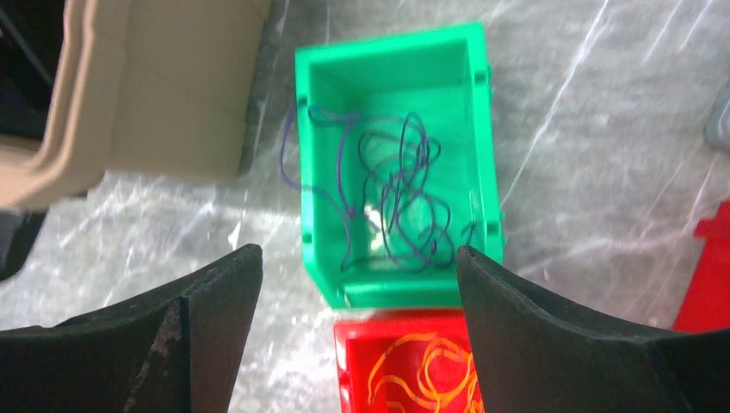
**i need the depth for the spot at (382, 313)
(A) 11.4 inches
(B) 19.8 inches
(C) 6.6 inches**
A

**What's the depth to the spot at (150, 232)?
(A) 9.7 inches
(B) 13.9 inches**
B

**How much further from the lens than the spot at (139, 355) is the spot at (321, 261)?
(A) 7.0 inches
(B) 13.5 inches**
A

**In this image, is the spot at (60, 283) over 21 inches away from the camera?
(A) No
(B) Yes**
A

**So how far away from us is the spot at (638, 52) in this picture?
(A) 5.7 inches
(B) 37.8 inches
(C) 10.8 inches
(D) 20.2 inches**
C

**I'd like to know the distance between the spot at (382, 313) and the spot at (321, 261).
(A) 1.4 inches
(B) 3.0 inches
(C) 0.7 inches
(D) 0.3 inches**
B

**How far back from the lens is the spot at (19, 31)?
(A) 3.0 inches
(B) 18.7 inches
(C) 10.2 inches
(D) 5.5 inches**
C

